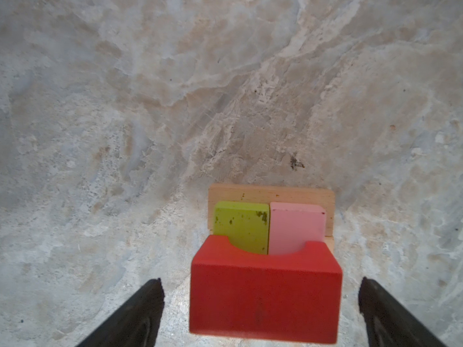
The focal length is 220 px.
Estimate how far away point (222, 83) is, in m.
0.139
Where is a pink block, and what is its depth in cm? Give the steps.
Location: (298, 220)
Edge pixels: (269, 228), (324, 230)
Size in pixels = sqrt((324 - 269)**2 + (230 - 228)**2) = 55 px
Physical size ~ 2.9 cm
Depth = focal length * physical size / size in pixels = 220 * 2.9 / 55 = 11.6 cm
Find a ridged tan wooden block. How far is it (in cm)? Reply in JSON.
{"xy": [246, 195], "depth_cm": 12.9}
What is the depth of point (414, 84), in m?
0.136
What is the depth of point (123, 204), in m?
0.146
